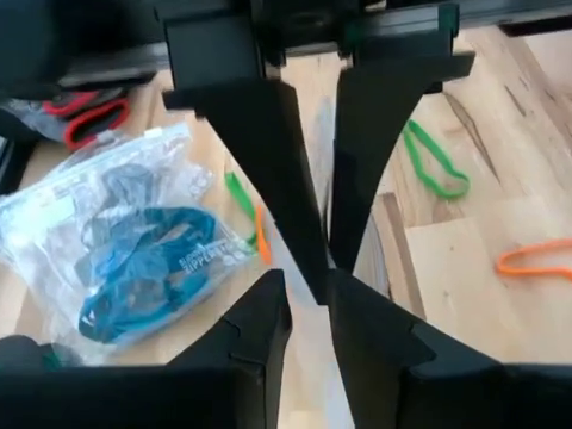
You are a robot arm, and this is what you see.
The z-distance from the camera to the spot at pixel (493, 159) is 28.2 cm.
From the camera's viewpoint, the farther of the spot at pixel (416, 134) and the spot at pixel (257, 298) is the spot at pixel (416, 134).
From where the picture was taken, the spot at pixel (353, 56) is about 10.2 cm away.
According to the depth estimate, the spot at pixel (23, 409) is 3.5 cm from the camera.
